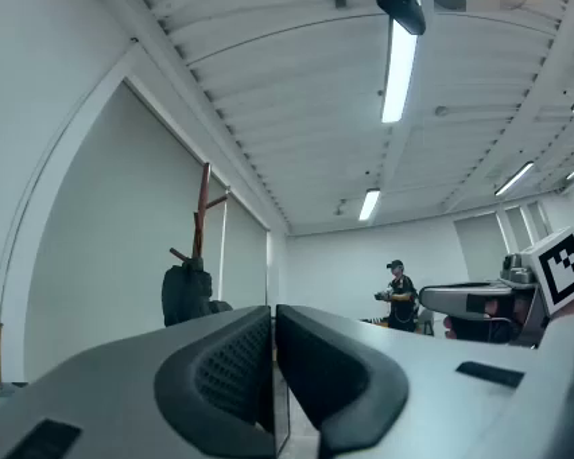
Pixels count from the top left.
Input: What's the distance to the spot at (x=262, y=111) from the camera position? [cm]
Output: 186
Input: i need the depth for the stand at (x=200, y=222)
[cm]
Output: 68
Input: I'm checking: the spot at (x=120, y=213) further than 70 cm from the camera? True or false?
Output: true
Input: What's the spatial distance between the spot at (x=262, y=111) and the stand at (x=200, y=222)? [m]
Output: 1.68
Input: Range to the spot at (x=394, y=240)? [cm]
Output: 441
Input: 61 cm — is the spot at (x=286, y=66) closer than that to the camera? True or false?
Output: false
